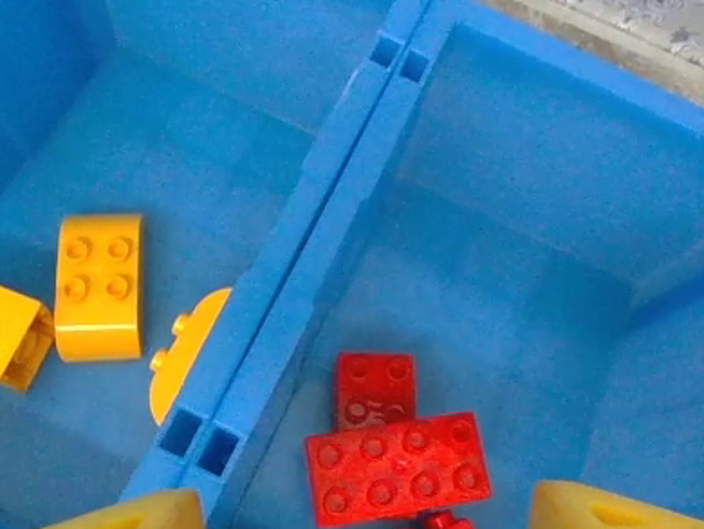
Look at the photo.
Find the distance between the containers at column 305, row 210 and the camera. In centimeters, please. Approximately 20.8 cm.
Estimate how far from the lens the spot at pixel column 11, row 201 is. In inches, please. Maybe 12.1 in.
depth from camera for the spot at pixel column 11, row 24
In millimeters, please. Looks like 259 mm.
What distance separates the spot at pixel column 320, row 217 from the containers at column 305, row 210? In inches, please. About 0.2 in.
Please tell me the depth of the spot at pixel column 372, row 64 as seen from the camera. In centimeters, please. That's 23.1 cm.
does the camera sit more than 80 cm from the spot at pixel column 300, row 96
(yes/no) no
